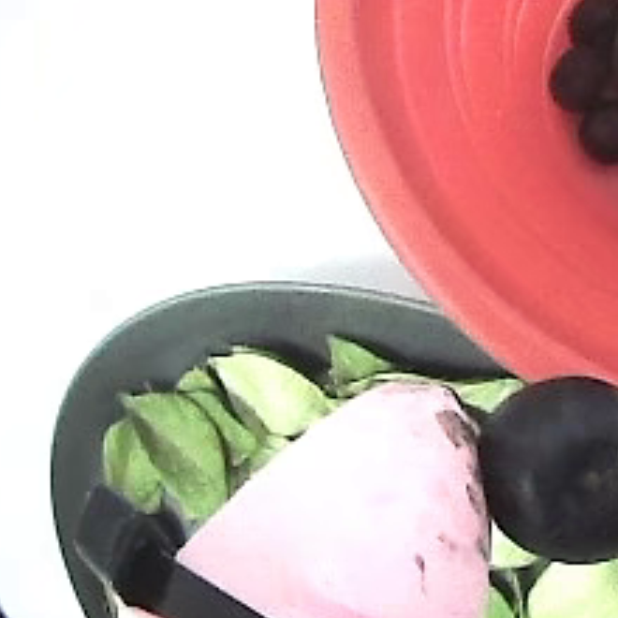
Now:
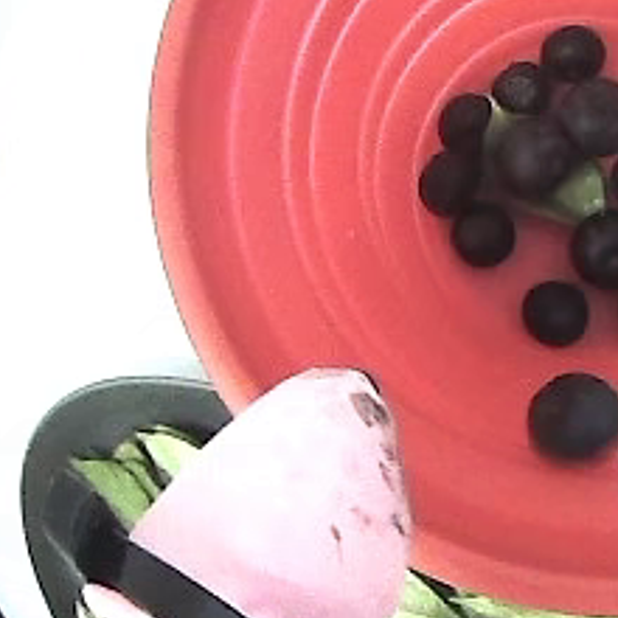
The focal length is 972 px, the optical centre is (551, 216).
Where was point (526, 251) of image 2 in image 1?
out of view
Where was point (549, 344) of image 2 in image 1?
out of view
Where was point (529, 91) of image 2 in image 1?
out of view
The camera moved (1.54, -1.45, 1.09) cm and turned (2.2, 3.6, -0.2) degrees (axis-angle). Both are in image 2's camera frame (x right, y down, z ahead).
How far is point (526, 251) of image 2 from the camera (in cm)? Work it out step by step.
Match in image 1: out of view, so can't triangulate
Depth ≈ 21.2 cm
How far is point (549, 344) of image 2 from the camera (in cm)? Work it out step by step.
Match in image 1: out of view, so can't triangulate
Depth ≈ 20.7 cm
